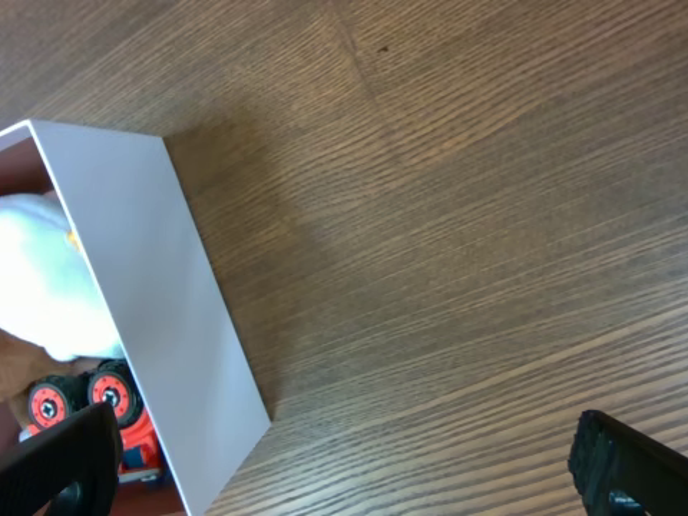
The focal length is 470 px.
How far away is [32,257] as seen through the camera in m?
0.234

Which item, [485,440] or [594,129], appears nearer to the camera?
[594,129]

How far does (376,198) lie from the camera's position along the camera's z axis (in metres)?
0.257

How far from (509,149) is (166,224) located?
188 mm

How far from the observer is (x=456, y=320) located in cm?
25.7

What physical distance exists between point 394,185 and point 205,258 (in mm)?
123

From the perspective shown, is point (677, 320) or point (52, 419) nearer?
point (677, 320)

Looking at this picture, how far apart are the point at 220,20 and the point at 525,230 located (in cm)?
20.5

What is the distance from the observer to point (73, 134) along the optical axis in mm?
215

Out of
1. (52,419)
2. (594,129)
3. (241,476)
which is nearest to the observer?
(594,129)

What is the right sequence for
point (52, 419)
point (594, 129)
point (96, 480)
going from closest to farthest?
1. point (96, 480)
2. point (594, 129)
3. point (52, 419)

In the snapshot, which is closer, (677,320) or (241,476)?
(677,320)

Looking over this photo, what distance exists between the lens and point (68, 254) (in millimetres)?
241

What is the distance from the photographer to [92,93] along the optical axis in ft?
0.947

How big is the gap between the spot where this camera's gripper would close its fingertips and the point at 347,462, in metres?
0.214

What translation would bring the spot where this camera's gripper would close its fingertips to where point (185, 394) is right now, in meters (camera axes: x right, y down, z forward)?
(-0.079, 0.032, 0.132)

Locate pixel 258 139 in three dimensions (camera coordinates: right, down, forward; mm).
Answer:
(-49, -68, 268)

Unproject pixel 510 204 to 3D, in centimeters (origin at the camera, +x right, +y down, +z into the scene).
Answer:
(8.7, -2.8, 24.1)

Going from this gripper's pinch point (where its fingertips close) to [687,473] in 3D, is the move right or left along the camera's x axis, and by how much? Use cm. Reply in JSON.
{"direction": "right", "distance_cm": 4.8}

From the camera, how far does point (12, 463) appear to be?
66mm

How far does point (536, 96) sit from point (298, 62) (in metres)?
0.127

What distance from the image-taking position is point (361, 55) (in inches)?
9.71

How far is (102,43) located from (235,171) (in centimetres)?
11.4

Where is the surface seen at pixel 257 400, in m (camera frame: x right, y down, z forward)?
(-0.053, 0.088, 0.287)

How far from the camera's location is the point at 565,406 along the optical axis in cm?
25.1

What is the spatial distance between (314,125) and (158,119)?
0.098 m

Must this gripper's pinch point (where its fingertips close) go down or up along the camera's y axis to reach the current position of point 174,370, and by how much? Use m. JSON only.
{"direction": "down", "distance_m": 0.020}
